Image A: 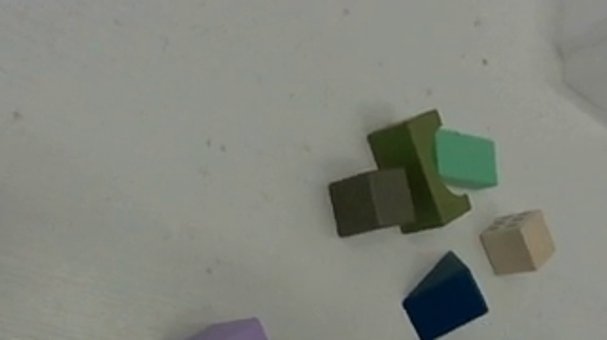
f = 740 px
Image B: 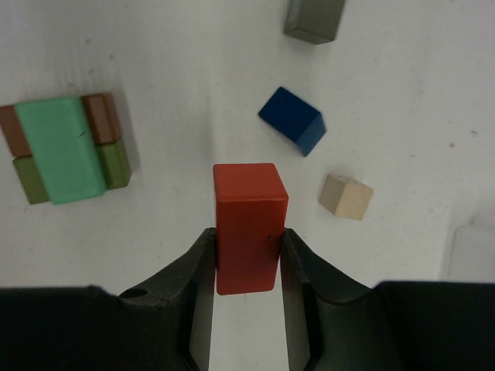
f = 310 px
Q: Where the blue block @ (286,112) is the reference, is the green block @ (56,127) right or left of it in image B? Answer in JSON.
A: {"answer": "left"}
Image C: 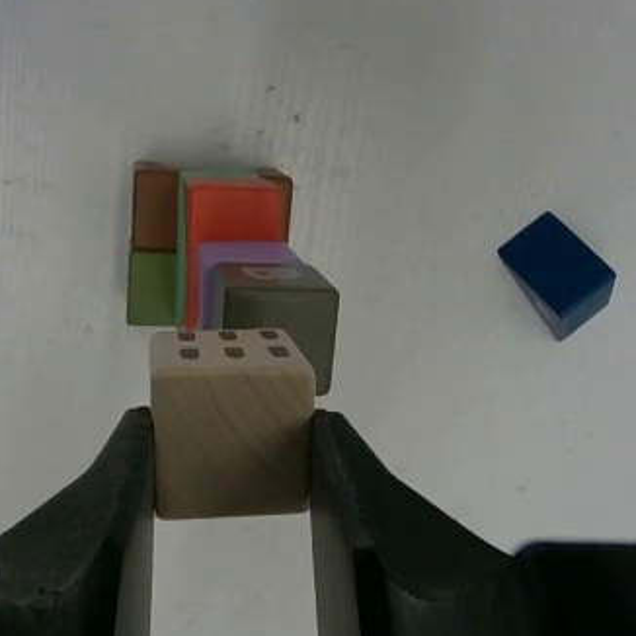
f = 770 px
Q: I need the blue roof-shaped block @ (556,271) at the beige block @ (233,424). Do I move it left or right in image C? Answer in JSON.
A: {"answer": "left"}
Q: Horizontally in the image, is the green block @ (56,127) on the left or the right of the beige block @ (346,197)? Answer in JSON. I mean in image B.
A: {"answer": "left"}
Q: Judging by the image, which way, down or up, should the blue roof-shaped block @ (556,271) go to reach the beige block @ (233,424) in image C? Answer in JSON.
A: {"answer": "down"}
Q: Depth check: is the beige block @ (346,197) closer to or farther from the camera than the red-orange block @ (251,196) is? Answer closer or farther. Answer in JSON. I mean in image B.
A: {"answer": "farther"}
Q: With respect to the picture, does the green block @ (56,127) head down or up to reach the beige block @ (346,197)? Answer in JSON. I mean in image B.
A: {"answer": "down"}
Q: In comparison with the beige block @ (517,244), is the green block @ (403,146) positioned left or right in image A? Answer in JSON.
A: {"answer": "left"}
